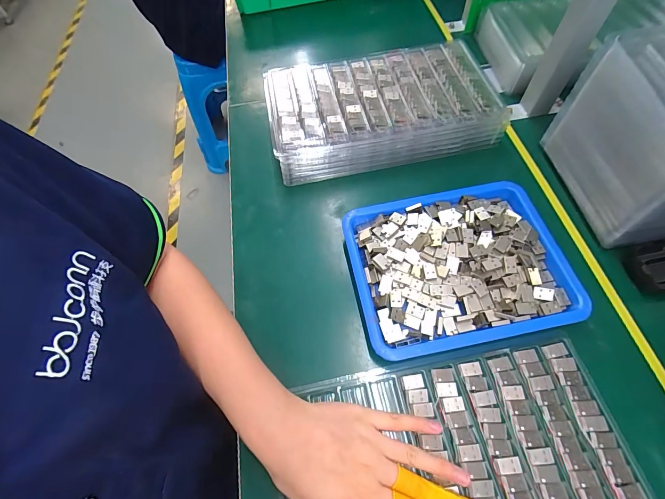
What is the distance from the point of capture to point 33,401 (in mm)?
157

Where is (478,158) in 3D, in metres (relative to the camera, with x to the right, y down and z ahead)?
(0.199, -0.125, 0.456)

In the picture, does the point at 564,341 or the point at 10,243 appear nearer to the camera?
the point at 10,243

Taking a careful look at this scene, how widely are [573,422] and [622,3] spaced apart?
662 mm

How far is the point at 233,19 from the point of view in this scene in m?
0.69

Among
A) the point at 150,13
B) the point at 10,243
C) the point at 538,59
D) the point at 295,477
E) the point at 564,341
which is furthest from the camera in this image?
the point at 150,13

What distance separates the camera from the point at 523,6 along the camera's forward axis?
1.742 ft

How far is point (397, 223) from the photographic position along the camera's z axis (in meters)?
0.38

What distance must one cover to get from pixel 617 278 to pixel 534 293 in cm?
11.4

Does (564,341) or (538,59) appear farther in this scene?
(538,59)

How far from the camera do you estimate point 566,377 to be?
0.31m

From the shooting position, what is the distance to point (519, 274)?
348 millimetres

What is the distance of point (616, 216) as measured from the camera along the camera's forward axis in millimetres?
362

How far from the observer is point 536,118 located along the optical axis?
46.7 cm

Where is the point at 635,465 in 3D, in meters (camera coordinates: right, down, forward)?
(0.250, 0.178, 0.274)

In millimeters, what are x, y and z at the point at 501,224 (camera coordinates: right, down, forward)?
(189, -28, 373)

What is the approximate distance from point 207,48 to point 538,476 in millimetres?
1313

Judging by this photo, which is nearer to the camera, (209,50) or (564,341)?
(564,341)

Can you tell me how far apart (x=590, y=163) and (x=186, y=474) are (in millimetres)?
507

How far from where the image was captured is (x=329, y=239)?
40.5cm

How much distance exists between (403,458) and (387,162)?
1.084 feet

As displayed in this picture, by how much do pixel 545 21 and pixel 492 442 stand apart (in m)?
0.64

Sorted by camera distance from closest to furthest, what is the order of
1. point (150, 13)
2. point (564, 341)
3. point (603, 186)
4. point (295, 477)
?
1. point (295, 477)
2. point (564, 341)
3. point (603, 186)
4. point (150, 13)
